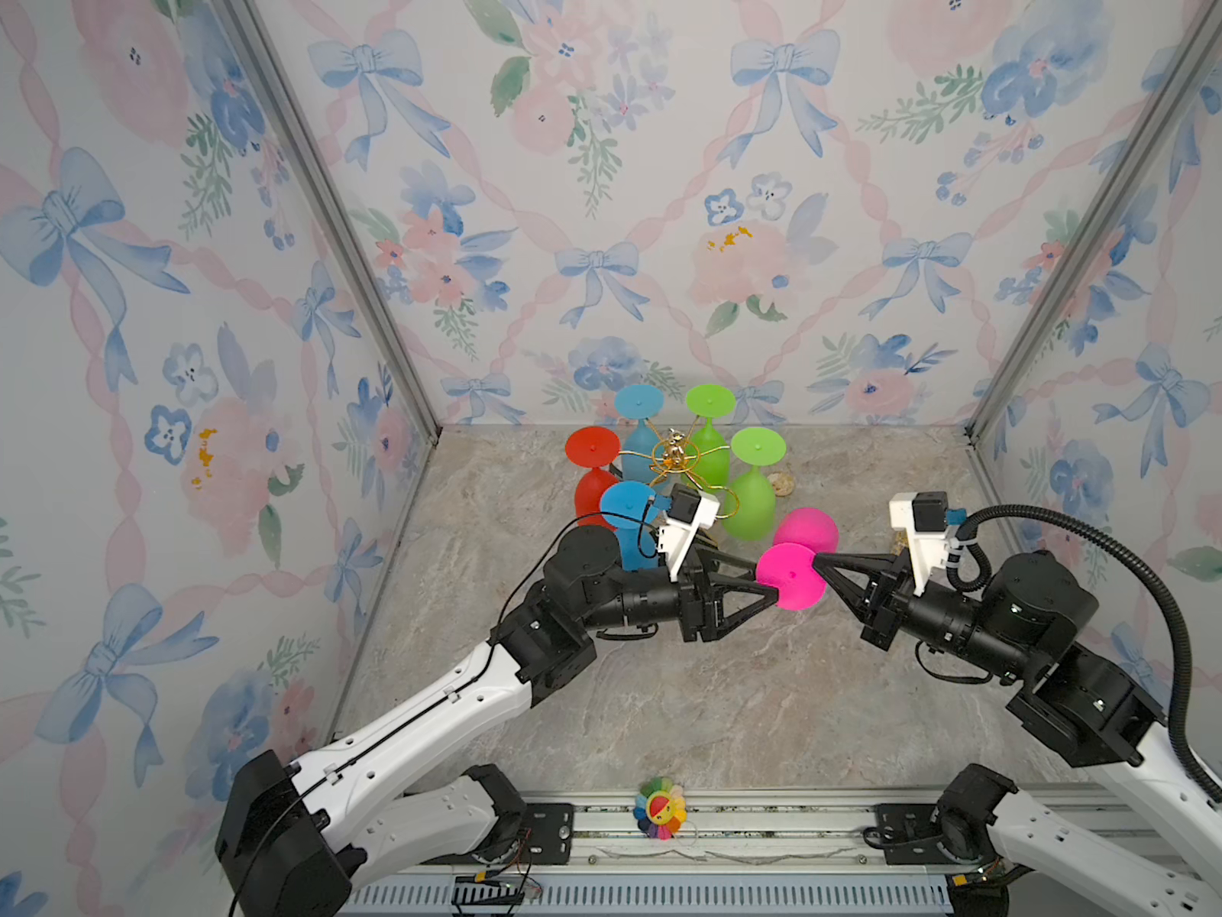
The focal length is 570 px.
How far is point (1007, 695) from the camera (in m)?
0.88
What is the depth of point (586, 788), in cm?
80.0
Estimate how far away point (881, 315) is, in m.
1.06
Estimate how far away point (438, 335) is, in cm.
109.0
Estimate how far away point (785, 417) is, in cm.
125.6
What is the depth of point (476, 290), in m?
1.01
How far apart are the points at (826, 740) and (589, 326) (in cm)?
81.2
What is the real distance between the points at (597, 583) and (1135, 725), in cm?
45.1
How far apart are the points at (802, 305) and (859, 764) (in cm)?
76.7
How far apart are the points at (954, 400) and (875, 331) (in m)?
0.28
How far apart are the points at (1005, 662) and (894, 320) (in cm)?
74.3
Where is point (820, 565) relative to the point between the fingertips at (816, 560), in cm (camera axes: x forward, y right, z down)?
-0.6, 0.3, 0.4
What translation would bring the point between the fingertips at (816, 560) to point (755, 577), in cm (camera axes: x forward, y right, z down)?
3.0, -5.9, 2.2
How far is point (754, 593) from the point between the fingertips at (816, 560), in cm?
7.9
